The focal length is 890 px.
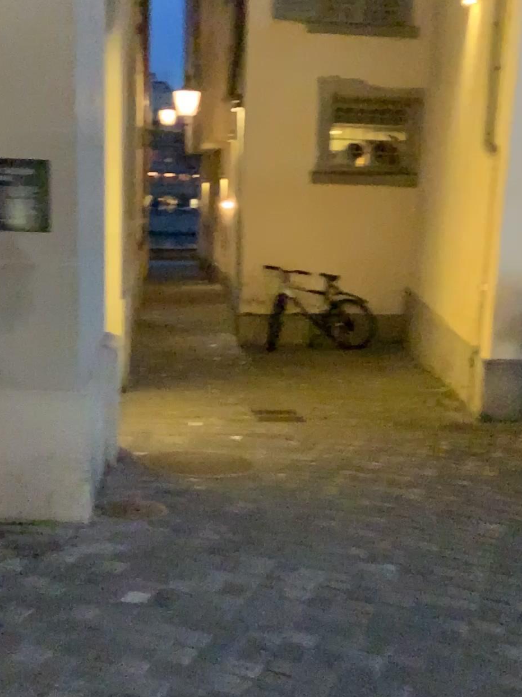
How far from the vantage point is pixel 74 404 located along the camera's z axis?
3.65 metres

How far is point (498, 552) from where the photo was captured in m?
3.75

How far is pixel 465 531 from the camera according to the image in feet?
13.1

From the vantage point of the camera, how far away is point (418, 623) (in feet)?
9.88

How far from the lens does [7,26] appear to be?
339cm

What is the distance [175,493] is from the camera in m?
4.30

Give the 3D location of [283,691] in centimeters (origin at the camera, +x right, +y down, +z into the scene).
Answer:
(7, 97, 251)

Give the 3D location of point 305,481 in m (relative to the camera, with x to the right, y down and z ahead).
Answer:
(0.23, 0.70, 4.67)

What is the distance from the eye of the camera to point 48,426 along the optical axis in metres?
3.65

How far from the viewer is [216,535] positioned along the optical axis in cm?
375

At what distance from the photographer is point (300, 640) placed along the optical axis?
111 inches
